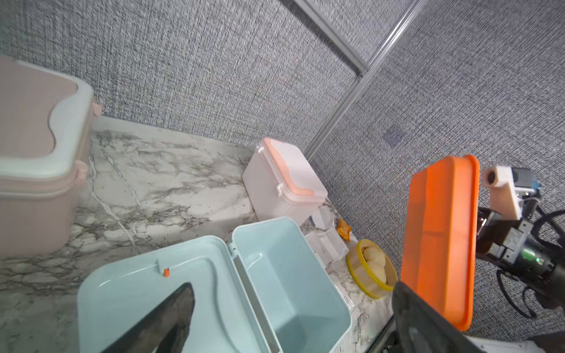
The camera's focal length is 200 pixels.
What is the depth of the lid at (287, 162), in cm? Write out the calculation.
Actual size ≈ 18.7 cm
Edges: (271, 138), (310, 196)
Size in the image = sqrt((310 - 271)^2 + (196 - 138)^2) = 70 px
Depth = focal length * actual size / size in the image = 200 * 18.7 / 70 = 53.4 cm
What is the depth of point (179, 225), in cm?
40.0
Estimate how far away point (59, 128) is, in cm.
23.9
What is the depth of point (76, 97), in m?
0.282
